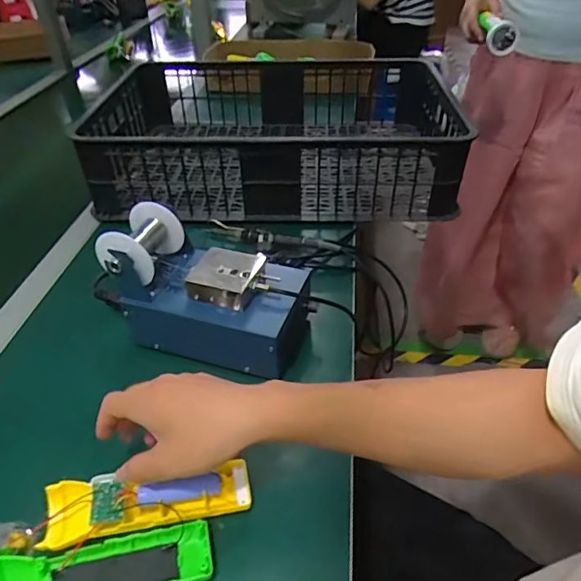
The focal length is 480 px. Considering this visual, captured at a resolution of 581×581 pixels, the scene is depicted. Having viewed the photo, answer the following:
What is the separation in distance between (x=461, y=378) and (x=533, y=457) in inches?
2.84

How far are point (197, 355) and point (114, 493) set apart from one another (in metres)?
0.170

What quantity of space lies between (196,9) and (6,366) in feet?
3.465

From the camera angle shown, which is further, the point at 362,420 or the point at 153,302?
the point at 153,302

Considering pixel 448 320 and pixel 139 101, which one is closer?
pixel 139 101

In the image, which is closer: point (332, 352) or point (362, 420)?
point (362, 420)

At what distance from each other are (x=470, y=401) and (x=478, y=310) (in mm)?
1218

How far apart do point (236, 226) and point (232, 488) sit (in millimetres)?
417

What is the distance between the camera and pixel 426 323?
1.565m

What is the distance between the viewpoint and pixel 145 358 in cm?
53.8

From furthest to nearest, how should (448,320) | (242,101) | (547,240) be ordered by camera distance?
(448,320) → (547,240) → (242,101)

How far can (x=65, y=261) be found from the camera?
0.777m

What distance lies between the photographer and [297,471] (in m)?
0.432

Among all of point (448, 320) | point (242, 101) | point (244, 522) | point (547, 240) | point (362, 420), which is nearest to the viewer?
point (362, 420)

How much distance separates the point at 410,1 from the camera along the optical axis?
2193mm

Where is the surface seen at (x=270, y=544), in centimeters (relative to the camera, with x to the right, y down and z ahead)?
(-1.6, 20.2, 38.5)

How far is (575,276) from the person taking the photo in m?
1.851

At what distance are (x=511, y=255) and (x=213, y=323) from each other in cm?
92.1

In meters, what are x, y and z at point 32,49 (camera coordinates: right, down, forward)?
(-0.820, -0.765, 1.534)

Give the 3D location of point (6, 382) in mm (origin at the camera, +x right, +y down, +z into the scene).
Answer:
(-417, 135, 708)

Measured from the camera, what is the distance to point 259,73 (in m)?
0.941

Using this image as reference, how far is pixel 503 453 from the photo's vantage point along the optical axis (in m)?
0.351

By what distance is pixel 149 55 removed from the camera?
2.103m
